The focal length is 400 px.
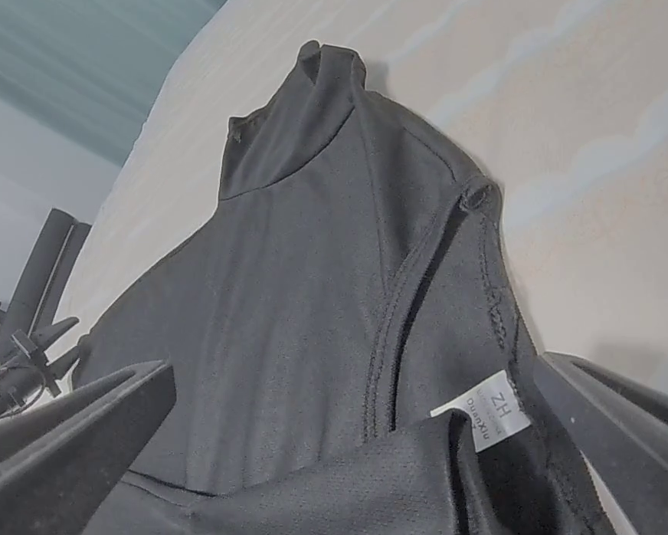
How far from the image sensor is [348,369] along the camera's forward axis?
178 millimetres

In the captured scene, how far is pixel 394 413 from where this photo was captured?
0.507 ft

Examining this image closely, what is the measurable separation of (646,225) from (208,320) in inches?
10.44

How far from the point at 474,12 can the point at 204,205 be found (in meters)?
0.309

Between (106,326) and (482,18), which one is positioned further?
(106,326)

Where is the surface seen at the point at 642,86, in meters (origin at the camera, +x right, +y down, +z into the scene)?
(0.118, -0.061, 0.115)

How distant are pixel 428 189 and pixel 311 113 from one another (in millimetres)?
132

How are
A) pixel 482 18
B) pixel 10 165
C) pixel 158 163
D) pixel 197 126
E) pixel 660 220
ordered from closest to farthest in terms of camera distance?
pixel 660 220 → pixel 482 18 → pixel 197 126 → pixel 158 163 → pixel 10 165

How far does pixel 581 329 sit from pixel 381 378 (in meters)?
0.078

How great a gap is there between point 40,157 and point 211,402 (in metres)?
2.529

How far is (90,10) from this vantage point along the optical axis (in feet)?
4.421

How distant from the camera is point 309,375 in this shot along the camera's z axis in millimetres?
194

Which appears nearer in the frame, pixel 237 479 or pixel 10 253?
pixel 237 479

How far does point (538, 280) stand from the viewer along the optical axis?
13.2cm

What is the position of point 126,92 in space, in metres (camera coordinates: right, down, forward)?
(-1.107, -0.862, 1.802)

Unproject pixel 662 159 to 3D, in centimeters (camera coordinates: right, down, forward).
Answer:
(11.1, -3.0, 10.6)

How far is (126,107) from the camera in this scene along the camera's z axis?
190.6 centimetres

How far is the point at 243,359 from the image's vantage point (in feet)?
0.780

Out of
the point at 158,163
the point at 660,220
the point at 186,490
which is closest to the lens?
the point at 660,220

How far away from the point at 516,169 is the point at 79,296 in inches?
33.41

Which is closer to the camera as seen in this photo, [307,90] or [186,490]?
[186,490]

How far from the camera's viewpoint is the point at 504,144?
158mm

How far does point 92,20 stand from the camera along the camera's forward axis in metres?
1.393
